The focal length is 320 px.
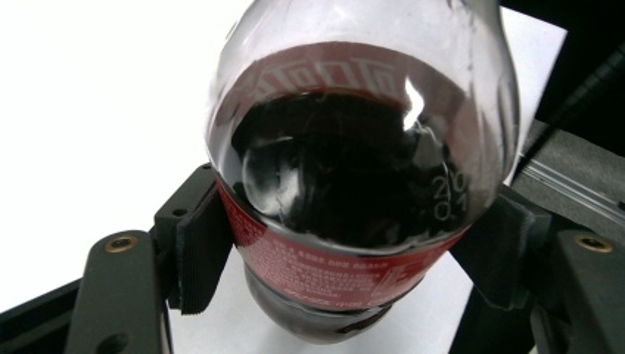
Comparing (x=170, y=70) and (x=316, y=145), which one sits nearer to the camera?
(x=316, y=145)

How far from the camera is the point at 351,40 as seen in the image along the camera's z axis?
6.3 centimetres

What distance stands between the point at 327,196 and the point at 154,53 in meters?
0.275

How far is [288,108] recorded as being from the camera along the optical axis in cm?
6.5

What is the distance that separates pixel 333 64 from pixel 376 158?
2.1 centimetres

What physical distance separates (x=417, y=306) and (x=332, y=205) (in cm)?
13.9

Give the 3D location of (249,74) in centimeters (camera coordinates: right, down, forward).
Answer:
(-1.3, -2.1, 6.6)

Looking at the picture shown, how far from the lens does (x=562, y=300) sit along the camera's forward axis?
0.066 m

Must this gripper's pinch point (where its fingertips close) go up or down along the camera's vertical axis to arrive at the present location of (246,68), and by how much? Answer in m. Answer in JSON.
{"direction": "up", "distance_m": 0.024}

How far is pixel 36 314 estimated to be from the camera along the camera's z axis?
6.2cm

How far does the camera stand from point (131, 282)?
6.0 centimetres

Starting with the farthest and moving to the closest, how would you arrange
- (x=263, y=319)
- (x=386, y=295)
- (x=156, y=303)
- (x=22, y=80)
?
(x=22, y=80), (x=263, y=319), (x=386, y=295), (x=156, y=303)

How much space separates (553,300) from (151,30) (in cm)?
34.1

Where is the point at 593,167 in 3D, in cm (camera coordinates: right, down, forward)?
(87.5, -3.1, 99.0)

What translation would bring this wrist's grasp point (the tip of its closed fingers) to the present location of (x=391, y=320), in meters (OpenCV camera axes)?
(0.031, 0.073, 0.055)

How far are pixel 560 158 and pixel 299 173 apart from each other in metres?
1.225

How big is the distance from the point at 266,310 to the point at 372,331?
3.12 inches

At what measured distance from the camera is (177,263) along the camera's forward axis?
0.246 feet

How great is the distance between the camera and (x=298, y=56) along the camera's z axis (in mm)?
65

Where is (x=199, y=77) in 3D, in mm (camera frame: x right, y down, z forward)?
(-93, -82, 261)

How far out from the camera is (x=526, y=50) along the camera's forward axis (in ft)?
1.091

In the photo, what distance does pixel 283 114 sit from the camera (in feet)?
0.214

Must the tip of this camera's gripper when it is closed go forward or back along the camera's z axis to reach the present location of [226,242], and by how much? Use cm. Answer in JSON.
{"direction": "back", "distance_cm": 1.9}

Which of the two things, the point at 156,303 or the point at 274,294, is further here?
the point at 274,294

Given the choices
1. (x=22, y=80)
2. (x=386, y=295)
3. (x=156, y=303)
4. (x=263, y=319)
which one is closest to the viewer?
(x=156, y=303)

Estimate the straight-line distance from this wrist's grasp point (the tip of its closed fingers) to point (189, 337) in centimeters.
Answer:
11.1
